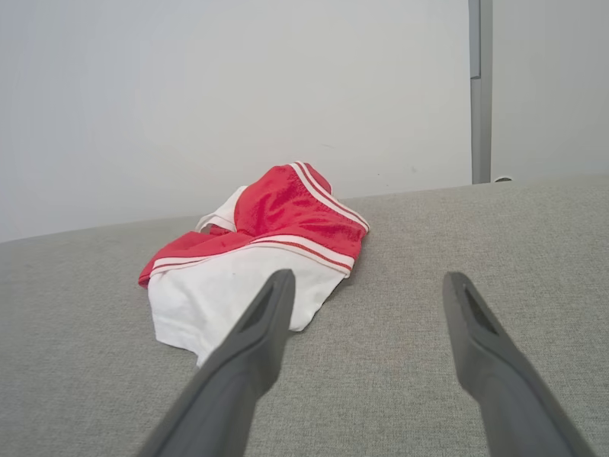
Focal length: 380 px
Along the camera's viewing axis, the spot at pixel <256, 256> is 29.4 cm out.
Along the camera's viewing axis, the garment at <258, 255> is 29.4 cm out.
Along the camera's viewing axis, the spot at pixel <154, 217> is 78.4 cm out.
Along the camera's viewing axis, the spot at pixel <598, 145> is 55.6 cm out.
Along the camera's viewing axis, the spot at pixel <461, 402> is 20.2 cm out.
